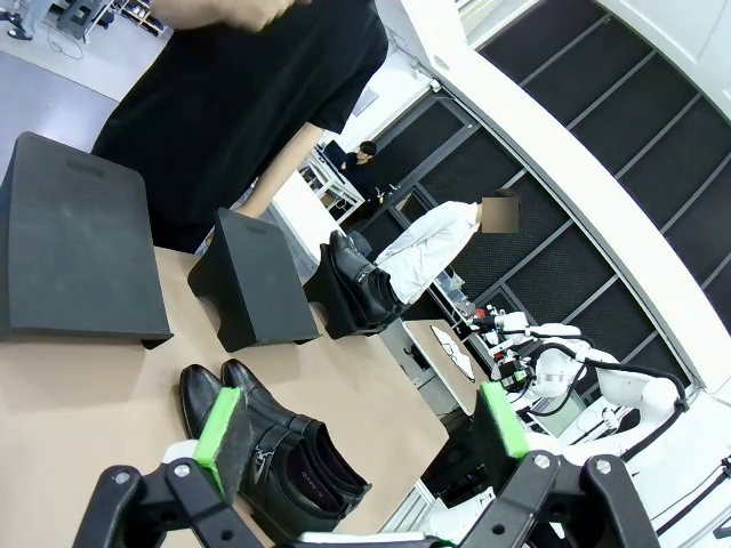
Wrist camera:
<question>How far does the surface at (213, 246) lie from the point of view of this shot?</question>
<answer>approximately 66.3 cm</answer>
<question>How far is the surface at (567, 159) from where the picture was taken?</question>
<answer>approximately 377.0 cm</answer>
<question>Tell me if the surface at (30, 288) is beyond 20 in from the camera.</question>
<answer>no</answer>
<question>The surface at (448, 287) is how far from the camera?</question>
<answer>approximately 425.2 cm</answer>
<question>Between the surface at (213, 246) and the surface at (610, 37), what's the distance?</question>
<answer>approximately 498.9 cm</answer>
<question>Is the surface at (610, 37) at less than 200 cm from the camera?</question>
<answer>no</answer>
